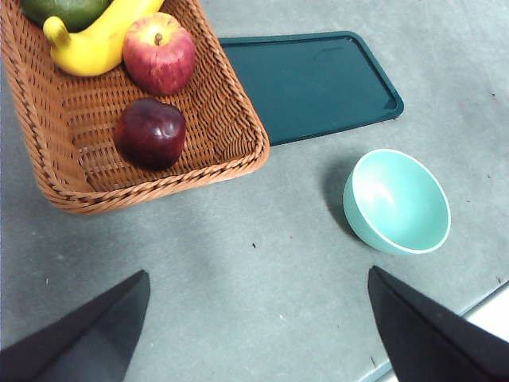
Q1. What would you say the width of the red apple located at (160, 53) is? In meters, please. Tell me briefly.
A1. My estimate is 0.073 m.

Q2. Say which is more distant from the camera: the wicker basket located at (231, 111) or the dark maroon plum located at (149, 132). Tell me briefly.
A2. That would be the wicker basket.

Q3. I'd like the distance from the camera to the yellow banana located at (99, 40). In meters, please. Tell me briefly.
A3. I'd say 0.339 m.

